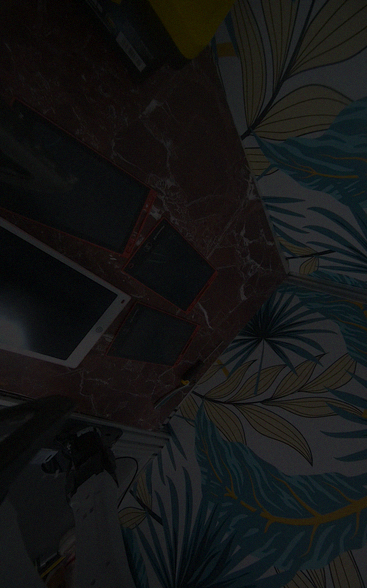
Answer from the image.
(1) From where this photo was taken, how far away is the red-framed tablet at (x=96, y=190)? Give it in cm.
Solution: 35.4 centimeters
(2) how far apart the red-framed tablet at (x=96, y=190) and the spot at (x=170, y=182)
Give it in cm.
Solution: 14.4 centimeters
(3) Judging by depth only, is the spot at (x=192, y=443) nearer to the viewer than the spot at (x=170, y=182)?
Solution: No
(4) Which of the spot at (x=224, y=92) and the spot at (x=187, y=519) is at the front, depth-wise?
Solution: The spot at (x=224, y=92)
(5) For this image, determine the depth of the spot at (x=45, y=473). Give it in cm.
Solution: 48.3 centimeters
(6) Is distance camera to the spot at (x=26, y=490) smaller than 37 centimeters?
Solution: No
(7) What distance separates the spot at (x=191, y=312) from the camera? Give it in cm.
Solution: 57.9 centimeters
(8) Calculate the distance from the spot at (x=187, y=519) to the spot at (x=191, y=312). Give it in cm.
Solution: 56.7 centimeters
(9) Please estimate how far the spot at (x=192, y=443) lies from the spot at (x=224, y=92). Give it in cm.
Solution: 95.3 centimeters
